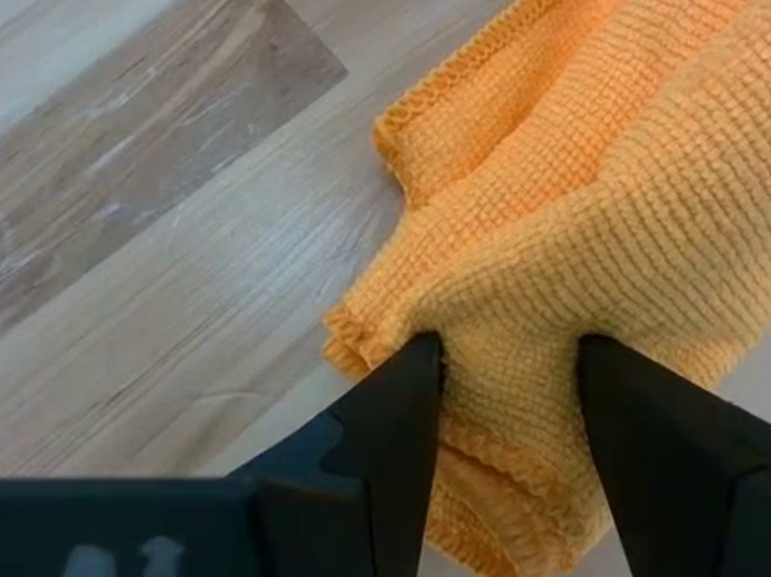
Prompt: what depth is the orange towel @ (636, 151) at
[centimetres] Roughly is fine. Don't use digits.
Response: Ten centimetres.

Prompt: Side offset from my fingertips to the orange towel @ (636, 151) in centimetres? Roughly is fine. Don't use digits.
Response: Two centimetres to the right.

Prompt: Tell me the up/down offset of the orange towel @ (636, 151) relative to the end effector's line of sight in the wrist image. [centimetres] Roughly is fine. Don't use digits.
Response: Four centimetres up.

